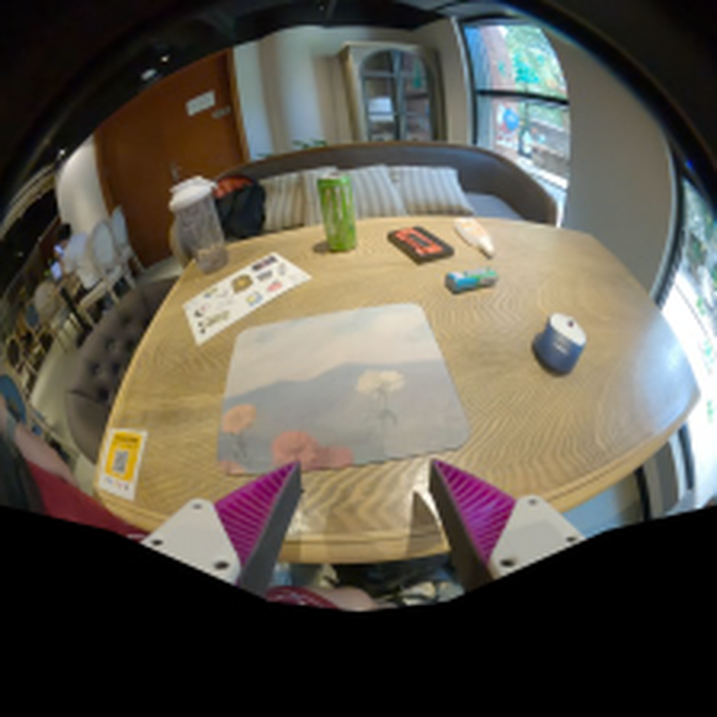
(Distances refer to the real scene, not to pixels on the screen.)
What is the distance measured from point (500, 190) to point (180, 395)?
1.65m

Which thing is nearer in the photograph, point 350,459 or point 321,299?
point 350,459

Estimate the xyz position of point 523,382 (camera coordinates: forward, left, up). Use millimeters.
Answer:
(281, -188, -28)

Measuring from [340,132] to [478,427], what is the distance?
9.696 feet

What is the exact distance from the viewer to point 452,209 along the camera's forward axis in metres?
1.05

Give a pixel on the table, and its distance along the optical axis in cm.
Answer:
(481,401), 27.3 cm

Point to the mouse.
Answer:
(561, 340)

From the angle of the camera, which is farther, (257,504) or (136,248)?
(136,248)

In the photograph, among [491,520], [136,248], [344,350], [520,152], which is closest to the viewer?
[491,520]

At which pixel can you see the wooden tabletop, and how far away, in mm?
(481, 369), 299 mm

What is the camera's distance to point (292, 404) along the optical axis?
0.29m

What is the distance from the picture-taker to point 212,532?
75 millimetres

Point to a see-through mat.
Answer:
[347, 385]

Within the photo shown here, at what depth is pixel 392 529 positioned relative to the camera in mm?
201

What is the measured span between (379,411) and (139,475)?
12.21 inches

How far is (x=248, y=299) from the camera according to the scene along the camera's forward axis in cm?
43.5

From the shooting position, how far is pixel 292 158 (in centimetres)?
123.2

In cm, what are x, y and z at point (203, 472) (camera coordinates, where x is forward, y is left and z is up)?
(24.5, 16.5, -12.1)

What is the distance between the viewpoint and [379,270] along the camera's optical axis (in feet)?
1.47

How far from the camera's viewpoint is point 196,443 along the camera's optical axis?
0.27m

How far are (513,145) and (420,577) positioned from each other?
257.2 cm
